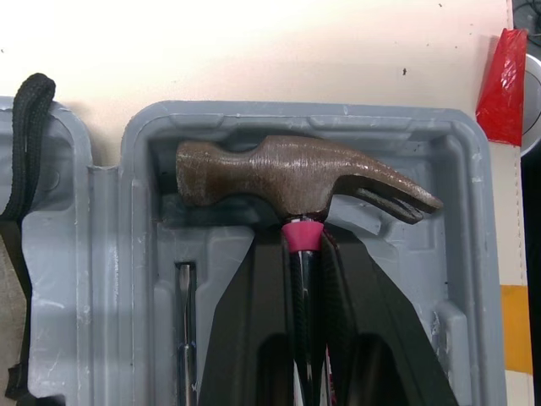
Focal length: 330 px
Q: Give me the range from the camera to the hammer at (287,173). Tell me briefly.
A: Depth: 0.091 metres.
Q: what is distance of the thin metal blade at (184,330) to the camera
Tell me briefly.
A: 0.103 metres.
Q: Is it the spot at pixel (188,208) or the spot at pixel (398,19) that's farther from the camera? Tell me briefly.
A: The spot at pixel (398,19), I'd say.
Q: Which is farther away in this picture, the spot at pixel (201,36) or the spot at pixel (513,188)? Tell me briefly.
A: It's the spot at pixel (513,188).
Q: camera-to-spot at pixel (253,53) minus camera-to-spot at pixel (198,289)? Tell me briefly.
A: By about 0.022 metres.
